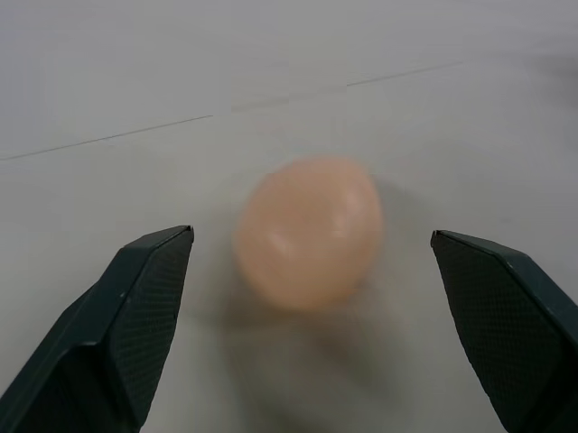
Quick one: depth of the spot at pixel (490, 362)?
0.074 m
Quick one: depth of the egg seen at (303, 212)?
0.104 m
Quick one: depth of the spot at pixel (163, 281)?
0.076 m
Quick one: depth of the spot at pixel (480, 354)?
0.078 m
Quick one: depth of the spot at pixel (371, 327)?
0.110 m
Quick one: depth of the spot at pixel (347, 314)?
0.113 m
